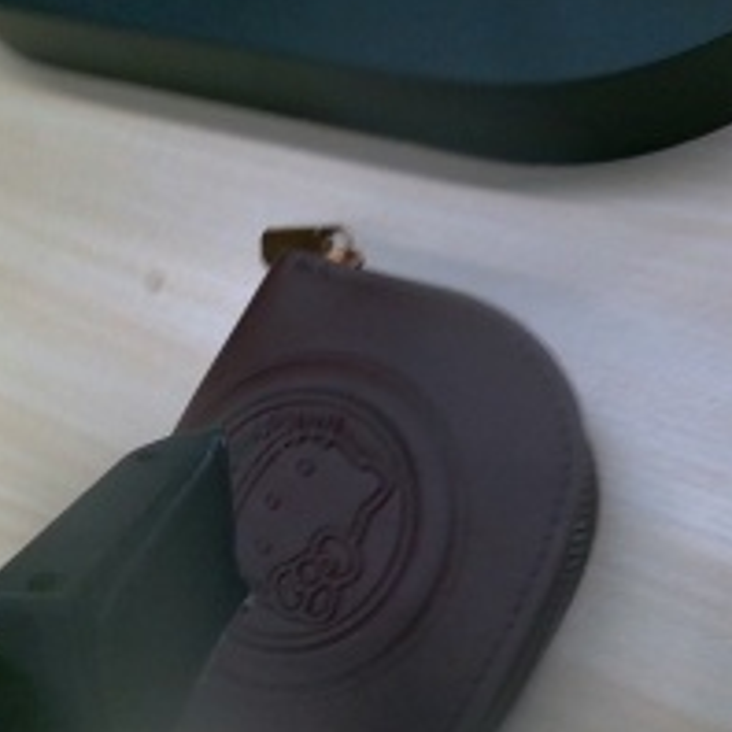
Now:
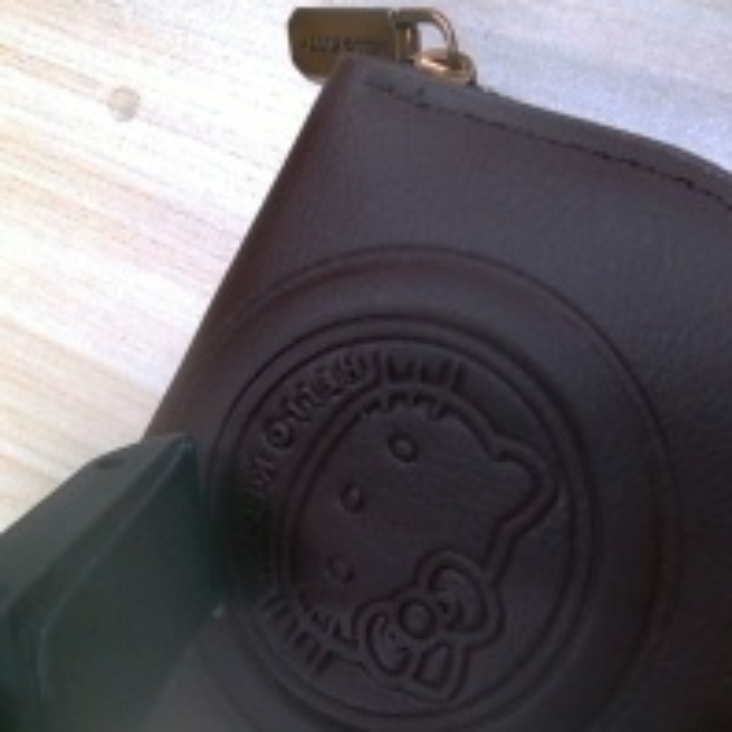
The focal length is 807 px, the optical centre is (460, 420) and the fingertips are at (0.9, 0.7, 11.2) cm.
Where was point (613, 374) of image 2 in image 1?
[427, 417]
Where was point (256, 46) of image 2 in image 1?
[242, 248]
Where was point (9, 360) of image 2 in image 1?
[53, 448]
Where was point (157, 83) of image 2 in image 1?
[177, 270]
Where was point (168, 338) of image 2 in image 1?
[164, 429]
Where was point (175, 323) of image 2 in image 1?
[169, 418]
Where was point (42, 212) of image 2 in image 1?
[91, 349]
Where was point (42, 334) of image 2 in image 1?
[79, 430]
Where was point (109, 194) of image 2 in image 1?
[137, 337]
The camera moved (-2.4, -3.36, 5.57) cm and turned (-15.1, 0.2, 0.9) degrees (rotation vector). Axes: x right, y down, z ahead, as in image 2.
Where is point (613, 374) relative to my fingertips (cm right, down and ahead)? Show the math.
In image 1: (427, 417)
Lens distortion: small
With the camera's turn undone = (427, 417) rotated by (15.1, -0.2, -0.9) degrees = (421, 200)
Disparity in x = 421 - 613 = -192 px
Pixels from centre = 421 - 460 = -39 px
Depth = (focal length * move right - pixels from centre * move ahead) / disparity = (807 * (-2.4) - (-39) * 5.57) / (-192) = (-1936.8 - (-217.23)) / (-192) = -1719.57 / (-192) = 9.0 cm
Right of the camera = (x - centre x) * depth / focal length = (613 - 460) * 9.0 / 807 = 1.7 cm
Down from the camera = (y - centre y) * depth / focal length = (374 - 420) * 9.0 / 807 = -0.5 cm
Offset = (right, down, depth) - fingertips = (1.7, -0.5, 9.0) - (0.9, 0.7, 11.2) = (0.8, -1.2, -2.2) cm
Would the fingertips close on that exact spot? no
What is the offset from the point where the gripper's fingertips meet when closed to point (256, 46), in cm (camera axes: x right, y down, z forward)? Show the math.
In image 1: (242, 248)
Lens distortion: small
With the camera's turn undone = (242, 248) rotated by (15.1, -0.2, -0.9) degrees = (213, 10)
Disparity in x = 213 - 256 = -43 px
Pixels from centre = 213 - 460 = -247 px
Depth = (focal length * move right - pixels from centre * move ahead) / disparity = (807 * (-2.4) - (-247) * 5.57) / (-43) = (-1936.8 - (-1375.79)) / (-43) = -561.01 / (-43) = 13.0 cm
Right of the camera = (x - centre x) * depth / focal length = (256 - 460) * 13.0 / 807 = -3.3 cm
Down from the camera = (y - centre y) * depth / focal length = (46 - 420) * 13.0 / 807 = -6.0 cm
Offset = (right, down, depth) - fingertips = (-3.3, -6.0, 13.0) - (0.9, 0.7, 11.2) = (-4.2, -6.7, 1.8) cm
Would the fingertips close on that exact spot? no
